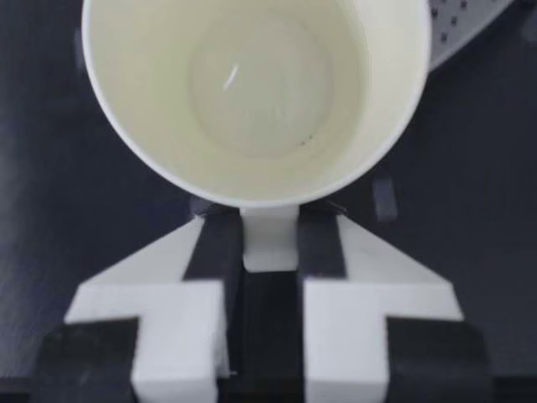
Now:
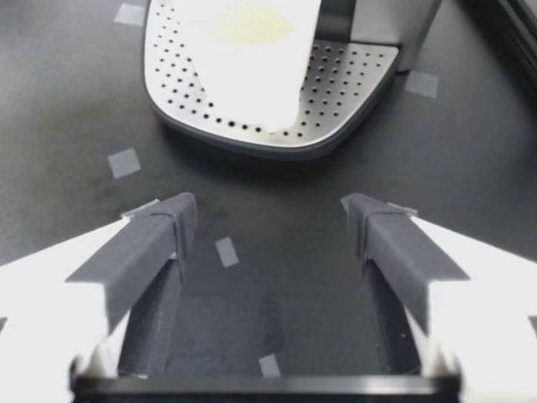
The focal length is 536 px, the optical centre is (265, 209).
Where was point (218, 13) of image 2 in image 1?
out of view
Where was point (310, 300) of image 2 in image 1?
[290, 312]
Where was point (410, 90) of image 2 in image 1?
[528, 39]
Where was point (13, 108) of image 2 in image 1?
out of view
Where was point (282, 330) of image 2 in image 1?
[244, 339]
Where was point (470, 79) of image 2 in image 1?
out of view
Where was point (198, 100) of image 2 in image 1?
out of view
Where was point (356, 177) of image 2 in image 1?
[403, 157]
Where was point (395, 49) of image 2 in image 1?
out of view
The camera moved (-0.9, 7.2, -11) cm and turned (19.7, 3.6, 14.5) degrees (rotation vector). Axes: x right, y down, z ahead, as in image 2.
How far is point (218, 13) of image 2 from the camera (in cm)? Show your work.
Same point in image 1: out of view, so can't triangulate
Depth ~ 32.8 cm
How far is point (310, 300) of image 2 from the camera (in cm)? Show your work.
Same point in image 1: (290, 312)
Lens distortion: small
Without the rotation = (290, 312) rotated by (-19.7, -3.6, -14.5) degrees = (311, 516)
Parallax in y = 516 - 300 = 216 px
Pixels from centre = 516 - 209 = 307 px
Depth = (focal length * move down - pixels from centre * move ahead) / parallax = (536 * 7.2 - 307 * (-11)) / 216 = (3859.2 - (-3377)) / 216 = 7236.2 / 216 = 33.5 cm
